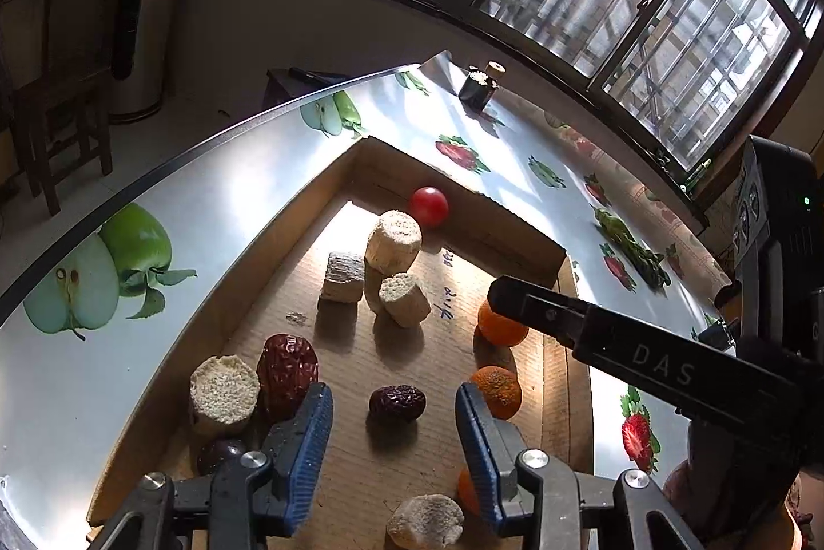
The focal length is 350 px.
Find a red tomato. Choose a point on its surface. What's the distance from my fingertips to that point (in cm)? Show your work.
Where the fingertips would meet: at (394, 390), depth ≈ 13.1 cm
Red tomato: at (429, 206), depth ≈ 25.7 cm
Ahead = object depth - fingertip depth = 25.7 - 13.1 = 12.6 cm
Right of the fingertips ≈ 2.7 cm
Down from the fingertips ≈ -10.4 cm
Straight-line distance = √(ahead² + right² + down²) = √(12.6² + 2.7² + (-10.4)²) = 16.6 cm
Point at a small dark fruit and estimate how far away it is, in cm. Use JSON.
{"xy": [401, 403], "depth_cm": 15.9}
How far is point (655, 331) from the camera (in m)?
0.07
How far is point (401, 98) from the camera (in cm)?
43.0
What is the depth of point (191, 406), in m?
0.12
